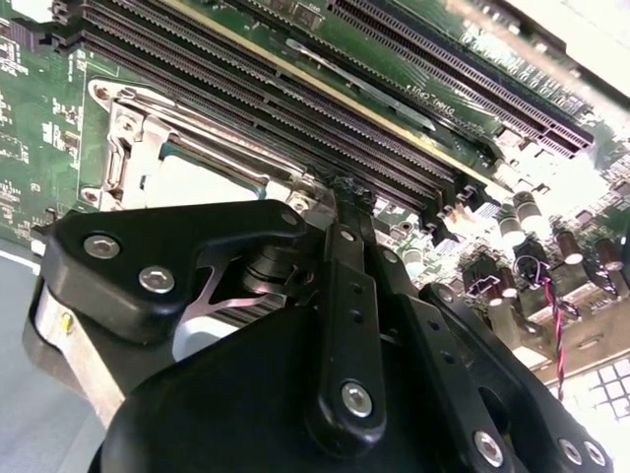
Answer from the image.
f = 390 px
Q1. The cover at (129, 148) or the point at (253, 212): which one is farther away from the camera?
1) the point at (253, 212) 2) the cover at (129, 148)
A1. 2) the cover at (129, 148)

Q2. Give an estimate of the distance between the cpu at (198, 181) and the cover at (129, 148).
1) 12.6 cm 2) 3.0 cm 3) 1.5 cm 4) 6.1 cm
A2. 2) 3.0 cm

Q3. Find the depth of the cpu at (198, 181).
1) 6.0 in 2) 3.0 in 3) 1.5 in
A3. 1) 6.0 in

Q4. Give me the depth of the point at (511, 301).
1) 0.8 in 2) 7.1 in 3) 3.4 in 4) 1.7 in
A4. 2) 7.1 in

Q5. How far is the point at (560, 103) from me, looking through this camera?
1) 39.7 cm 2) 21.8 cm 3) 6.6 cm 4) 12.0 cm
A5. 4) 12.0 cm

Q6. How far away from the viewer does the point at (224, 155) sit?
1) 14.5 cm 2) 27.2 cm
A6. 1) 14.5 cm

